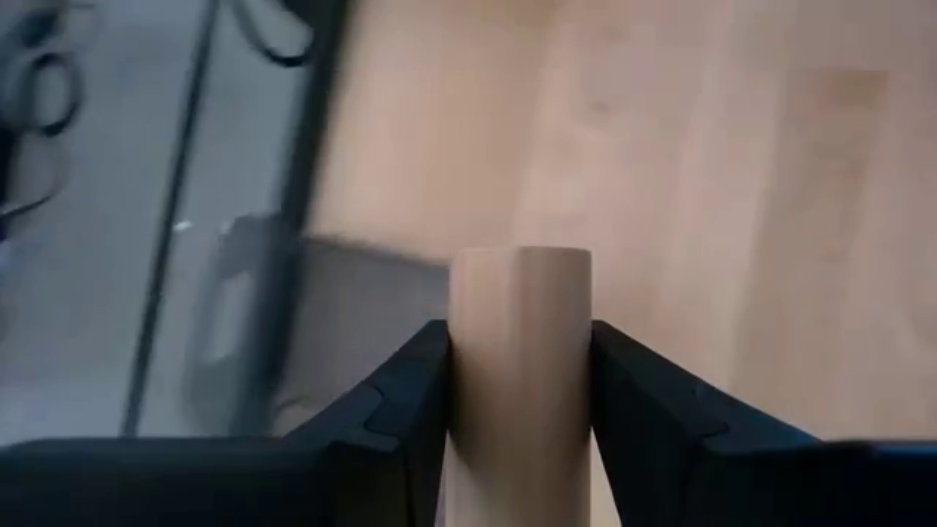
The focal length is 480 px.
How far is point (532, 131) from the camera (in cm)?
31.7
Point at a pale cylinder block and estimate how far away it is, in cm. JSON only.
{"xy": [521, 365], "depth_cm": 8.6}
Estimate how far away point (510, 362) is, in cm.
8.6
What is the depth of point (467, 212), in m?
0.326
